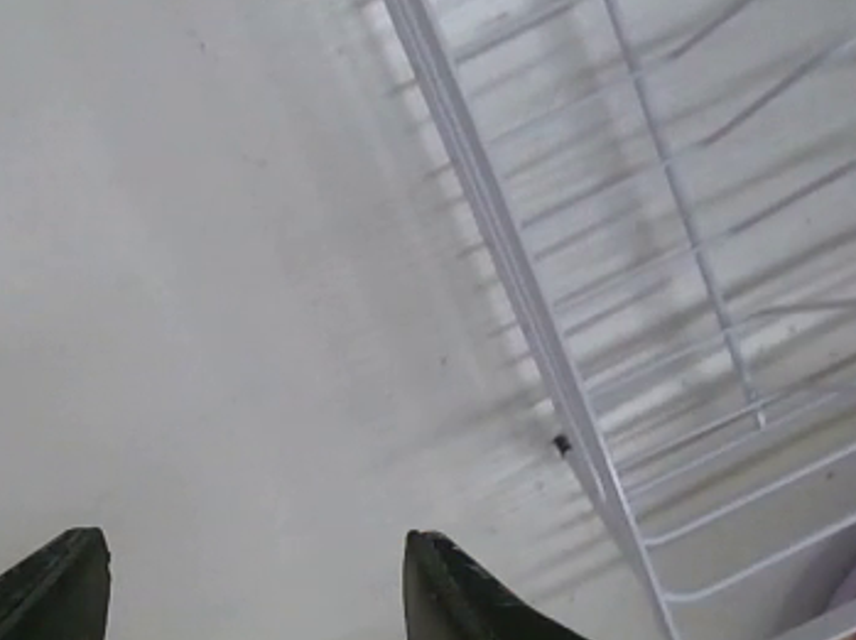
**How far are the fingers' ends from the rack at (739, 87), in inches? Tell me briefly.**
It's 10.8 inches.

